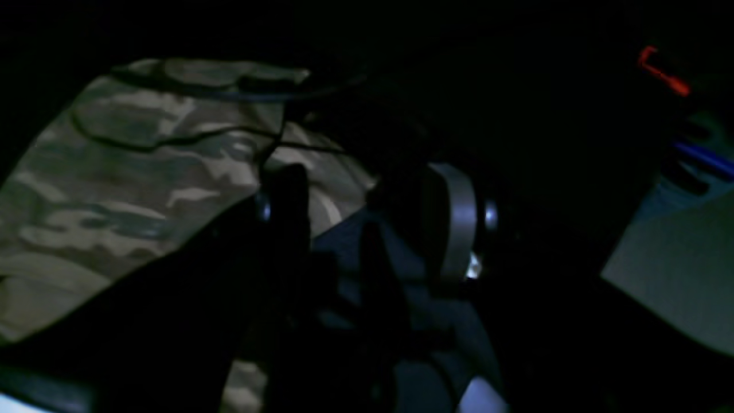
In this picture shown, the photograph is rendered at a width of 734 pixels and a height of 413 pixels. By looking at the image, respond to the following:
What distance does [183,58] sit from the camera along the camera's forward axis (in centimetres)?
27.7

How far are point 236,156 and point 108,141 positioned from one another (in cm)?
11.1

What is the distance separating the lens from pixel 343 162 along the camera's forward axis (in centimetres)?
23.3

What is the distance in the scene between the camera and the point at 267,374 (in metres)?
0.193

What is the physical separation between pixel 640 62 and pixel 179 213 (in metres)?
0.377

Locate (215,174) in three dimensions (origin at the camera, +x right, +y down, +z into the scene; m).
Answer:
(-0.120, -0.027, 0.238)

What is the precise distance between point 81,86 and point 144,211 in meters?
0.142

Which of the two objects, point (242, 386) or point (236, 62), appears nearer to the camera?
point (242, 386)

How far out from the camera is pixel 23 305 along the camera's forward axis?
0.217 m

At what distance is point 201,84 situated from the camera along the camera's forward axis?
0.848 ft

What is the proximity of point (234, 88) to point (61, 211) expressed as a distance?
0.162m

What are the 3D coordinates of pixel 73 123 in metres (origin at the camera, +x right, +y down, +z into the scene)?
(-0.251, -0.073, 0.257)

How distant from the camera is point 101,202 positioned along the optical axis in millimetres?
235

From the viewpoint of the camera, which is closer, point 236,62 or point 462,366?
point 462,366

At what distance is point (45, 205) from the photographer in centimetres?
23.7

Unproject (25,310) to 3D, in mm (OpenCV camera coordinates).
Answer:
(-247, 71, 216)

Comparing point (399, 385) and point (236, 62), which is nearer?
point (399, 385)

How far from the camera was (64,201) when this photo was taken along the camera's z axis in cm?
23.6

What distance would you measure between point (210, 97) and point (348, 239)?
16.7cm

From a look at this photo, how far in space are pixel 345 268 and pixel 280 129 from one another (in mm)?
123

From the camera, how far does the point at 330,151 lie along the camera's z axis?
9.33 inches
